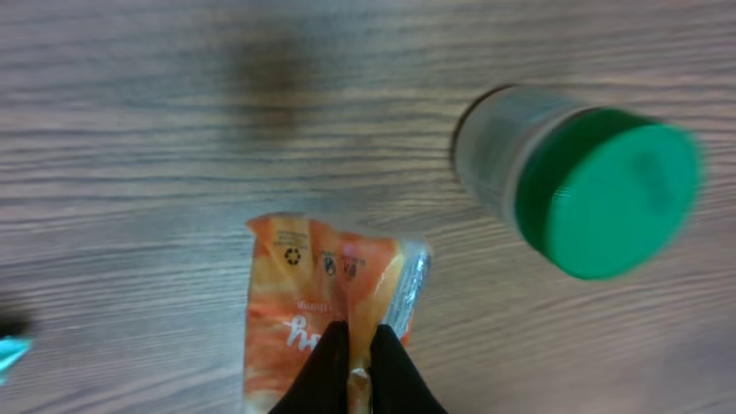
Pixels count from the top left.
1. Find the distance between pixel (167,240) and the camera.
About 191 mm.
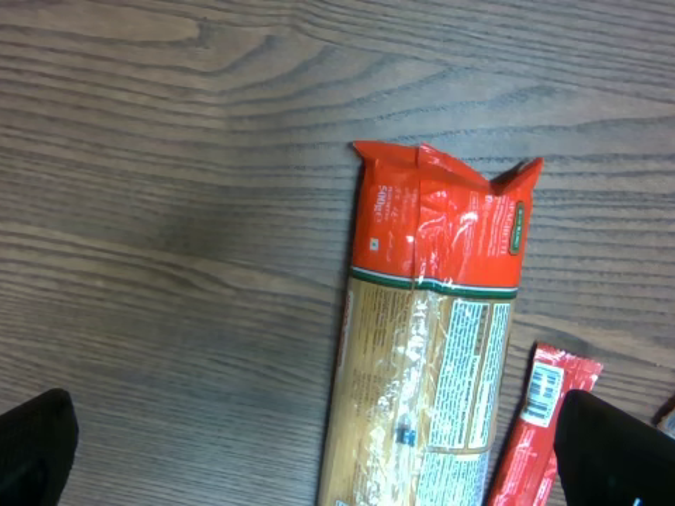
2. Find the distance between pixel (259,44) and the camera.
About 233 mm.
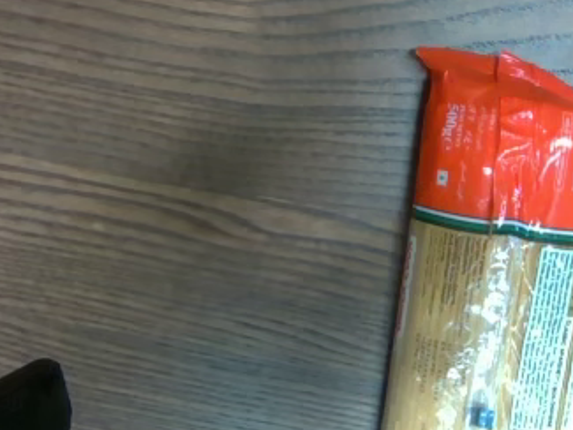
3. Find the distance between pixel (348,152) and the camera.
About 243 mm.
